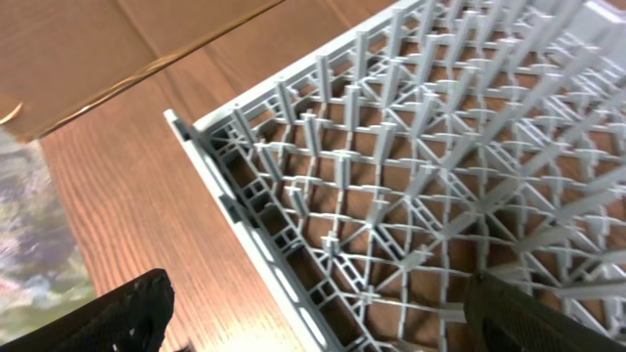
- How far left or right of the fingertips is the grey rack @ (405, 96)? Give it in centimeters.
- From here, 11.0 centimeters right.
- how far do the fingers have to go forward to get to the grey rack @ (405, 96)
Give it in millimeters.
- Estimated 322 millimeters.
